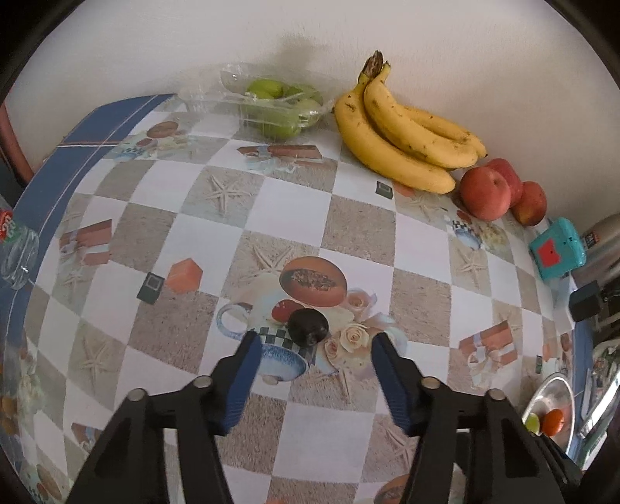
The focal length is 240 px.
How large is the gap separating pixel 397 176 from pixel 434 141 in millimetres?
62

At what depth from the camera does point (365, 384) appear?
0.534ft

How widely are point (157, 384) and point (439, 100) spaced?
468mm

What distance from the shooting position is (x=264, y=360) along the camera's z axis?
15.9 centimetres

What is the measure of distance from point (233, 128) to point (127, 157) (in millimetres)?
145

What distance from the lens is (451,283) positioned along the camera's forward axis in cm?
20.9

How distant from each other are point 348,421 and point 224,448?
0.094 meters

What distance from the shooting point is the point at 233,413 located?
6.6cm

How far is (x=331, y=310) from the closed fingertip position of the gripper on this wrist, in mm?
53

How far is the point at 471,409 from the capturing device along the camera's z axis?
0.193 ft

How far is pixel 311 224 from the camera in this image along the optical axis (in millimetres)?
206

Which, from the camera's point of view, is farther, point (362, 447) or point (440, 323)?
point (440, 323)

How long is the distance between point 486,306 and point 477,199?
0.432 ft

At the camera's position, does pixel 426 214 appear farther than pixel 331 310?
Yes

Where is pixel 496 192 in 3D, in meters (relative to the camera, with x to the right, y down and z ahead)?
(0.225, -0.099, 0.218)

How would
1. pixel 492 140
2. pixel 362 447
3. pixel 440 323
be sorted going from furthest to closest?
1. pixel 492 140
2. pixel 440 323
3. pixel 362 447

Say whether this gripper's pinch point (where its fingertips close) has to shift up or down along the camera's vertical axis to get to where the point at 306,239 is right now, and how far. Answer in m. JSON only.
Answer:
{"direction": "up", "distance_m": 0.063}

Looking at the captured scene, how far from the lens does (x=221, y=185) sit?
20.6 cm

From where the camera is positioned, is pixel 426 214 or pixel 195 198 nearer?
pixel 195 198

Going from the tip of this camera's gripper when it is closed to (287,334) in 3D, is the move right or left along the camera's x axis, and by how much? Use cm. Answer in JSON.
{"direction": "left", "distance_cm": 1.9}

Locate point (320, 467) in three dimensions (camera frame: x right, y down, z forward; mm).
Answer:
(5, 142, 131)

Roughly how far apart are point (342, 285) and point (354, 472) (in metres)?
0.152

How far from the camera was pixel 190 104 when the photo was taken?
0.205 m

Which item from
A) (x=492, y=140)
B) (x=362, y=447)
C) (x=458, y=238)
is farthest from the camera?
(x=492, y=140)

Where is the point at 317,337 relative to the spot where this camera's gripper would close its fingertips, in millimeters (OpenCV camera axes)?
(2, 8, 25)

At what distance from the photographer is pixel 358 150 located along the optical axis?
0.235m

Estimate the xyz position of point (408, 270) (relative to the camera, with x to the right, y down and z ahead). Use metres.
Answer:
(0.086, -0.002, 0.205)
